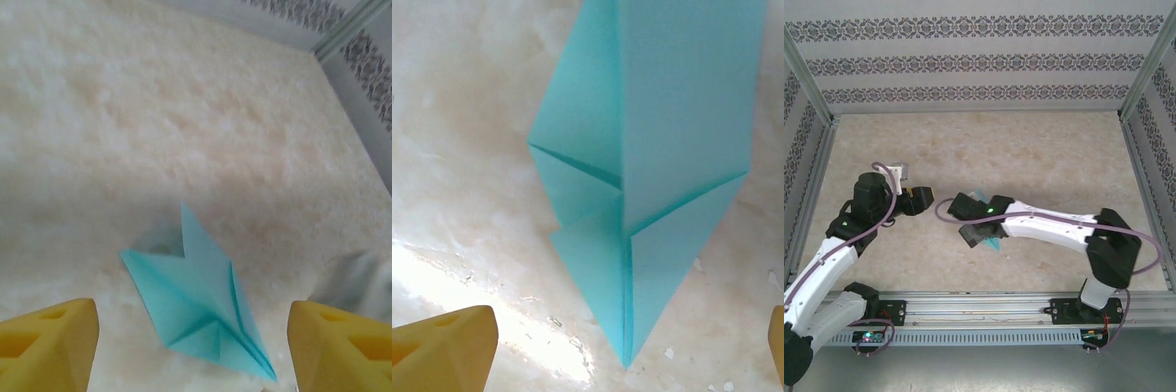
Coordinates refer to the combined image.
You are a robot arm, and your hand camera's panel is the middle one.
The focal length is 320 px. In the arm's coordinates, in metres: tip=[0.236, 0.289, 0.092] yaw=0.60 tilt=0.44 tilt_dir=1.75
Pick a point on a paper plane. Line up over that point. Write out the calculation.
Paper plane: pixel (653, 147)
Where the gripper would land: (606, 263)
Error right in the image: about 0.026 m
Error up in the image: about 0.059 m
Image right, in the arm's axes = (cos(yaw), sin(yaw)) = (cos(0.60), sin(0.60)) = (0.825, 0.565)
Image up, in the arm's axes = (-sin(yaw), cos(yaw)) = (-0.565, 0.825)
Move = error right * image right + error up * image up = 0.026 * (0.825, 0.565) + 0.059 * (-0.565, 0.825) = (-0.012, 0.063) m
Goal = tip + move = (0.236, 0.289) + (-0.012, 0.063) = (0.224, 0.352) m
Distance to move = sqrt((-0.012)^2 + 0.063^2) = 0.064 m
Already lined up (within 0.02 m)? 0.064 >= 0.02, so no
